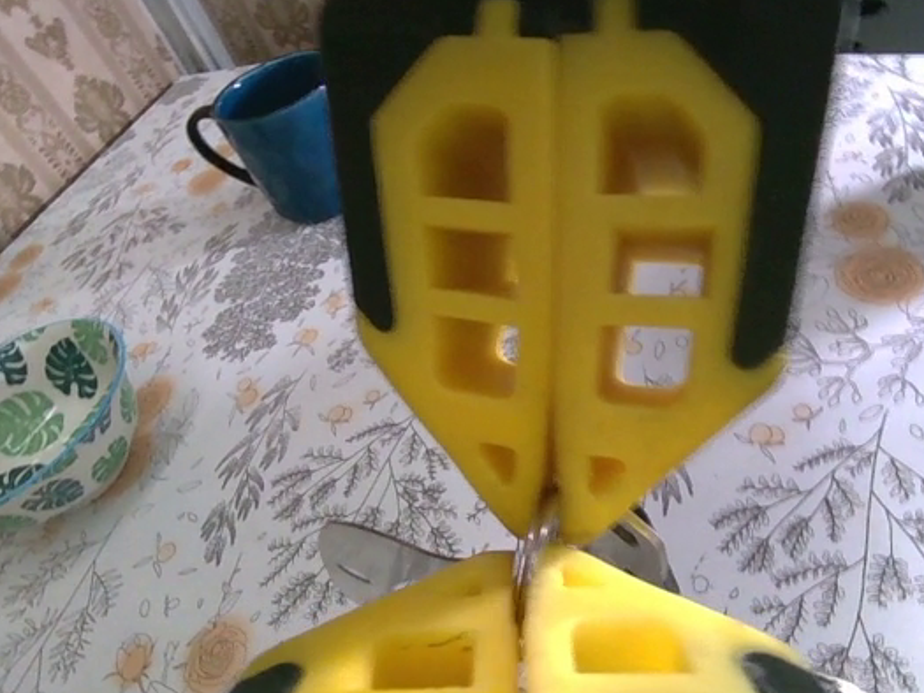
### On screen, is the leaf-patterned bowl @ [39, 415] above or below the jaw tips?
above

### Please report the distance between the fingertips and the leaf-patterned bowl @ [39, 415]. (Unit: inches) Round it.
15

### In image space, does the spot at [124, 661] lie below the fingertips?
yes

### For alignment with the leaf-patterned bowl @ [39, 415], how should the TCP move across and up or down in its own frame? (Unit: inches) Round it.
left: 10, down: 5

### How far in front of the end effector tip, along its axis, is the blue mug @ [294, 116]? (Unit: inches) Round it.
14

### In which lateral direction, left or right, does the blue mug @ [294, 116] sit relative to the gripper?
left

